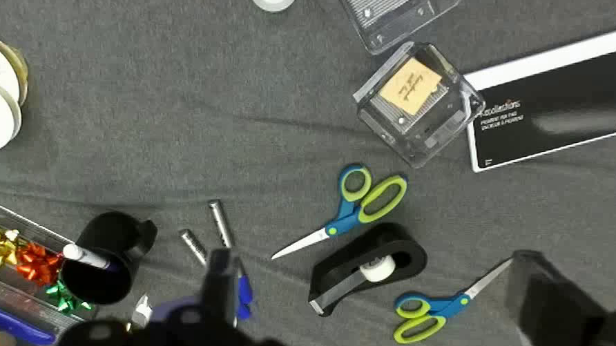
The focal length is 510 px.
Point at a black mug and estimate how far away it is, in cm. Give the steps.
Location: (100, 278)
Endpoints: (84, 300), (128, 215)
Span in pixels = √((128 − 84)² + (300 − 215)²) = 96 px
Real span ≈ 11.8 cm
Depth = focal length × real span / span in pixels = 510 × 11.8 / 96 = 62.7 cm
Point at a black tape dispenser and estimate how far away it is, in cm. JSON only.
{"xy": [369, 268], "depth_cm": 65.8}
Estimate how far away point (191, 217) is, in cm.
67.3
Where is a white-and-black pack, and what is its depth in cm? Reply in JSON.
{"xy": [559, 98], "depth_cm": 60.4}
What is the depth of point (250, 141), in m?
0.625
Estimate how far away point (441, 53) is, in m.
0.573
